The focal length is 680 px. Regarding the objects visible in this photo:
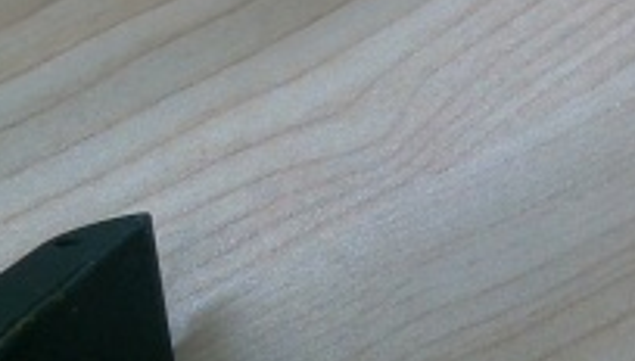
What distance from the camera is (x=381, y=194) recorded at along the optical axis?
0.326 feet

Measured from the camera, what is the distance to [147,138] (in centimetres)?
10.9

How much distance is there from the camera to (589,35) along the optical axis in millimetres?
110

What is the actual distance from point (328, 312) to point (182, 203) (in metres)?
0.027

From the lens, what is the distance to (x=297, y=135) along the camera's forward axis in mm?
106

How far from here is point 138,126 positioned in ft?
0.362

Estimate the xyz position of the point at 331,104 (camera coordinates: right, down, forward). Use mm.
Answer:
(3, -12, 108)

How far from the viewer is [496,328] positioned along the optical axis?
0.087m

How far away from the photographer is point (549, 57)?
0.108 metres

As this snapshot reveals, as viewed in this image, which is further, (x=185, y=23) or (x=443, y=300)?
(x=185, y=23)

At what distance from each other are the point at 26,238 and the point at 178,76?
33 millimetres

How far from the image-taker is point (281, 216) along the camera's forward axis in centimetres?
10.0

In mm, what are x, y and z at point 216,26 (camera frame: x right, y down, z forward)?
(-16, -25, 119)

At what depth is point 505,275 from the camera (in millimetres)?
91

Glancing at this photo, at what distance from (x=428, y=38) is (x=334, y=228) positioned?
1.47 inches

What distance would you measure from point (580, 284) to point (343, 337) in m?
0.033

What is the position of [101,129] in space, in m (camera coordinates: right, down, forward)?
(-0.032, -0.007, 0.111)

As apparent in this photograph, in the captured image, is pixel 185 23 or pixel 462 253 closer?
pixel 462 253

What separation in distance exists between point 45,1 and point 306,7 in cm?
4.5

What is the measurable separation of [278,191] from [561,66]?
0.050m
